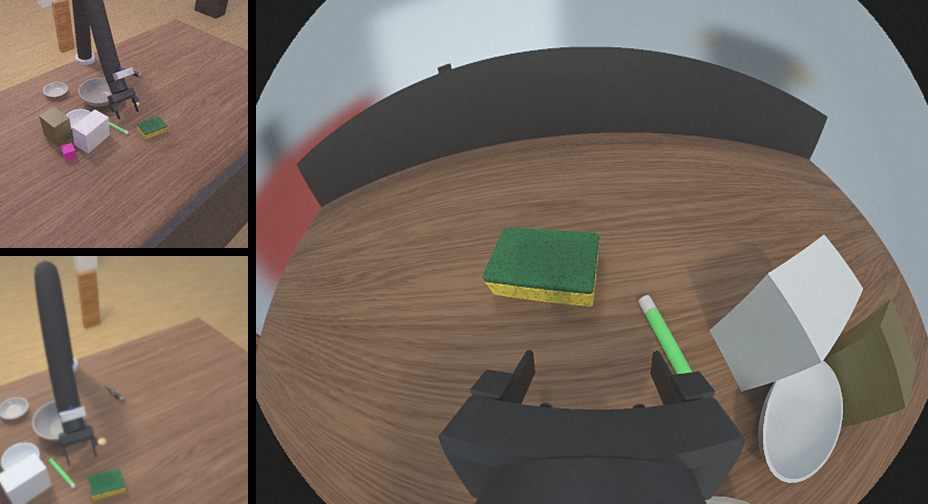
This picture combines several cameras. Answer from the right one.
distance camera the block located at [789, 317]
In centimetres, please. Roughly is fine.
9 centimetres
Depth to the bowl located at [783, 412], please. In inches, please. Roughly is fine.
4 inches
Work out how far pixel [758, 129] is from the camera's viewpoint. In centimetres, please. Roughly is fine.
41 centimetres
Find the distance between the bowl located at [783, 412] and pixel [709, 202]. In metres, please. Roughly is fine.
0.26 metres
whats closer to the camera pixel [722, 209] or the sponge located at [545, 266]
The sponge located at [545, 266]
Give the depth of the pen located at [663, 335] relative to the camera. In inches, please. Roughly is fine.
6 inches
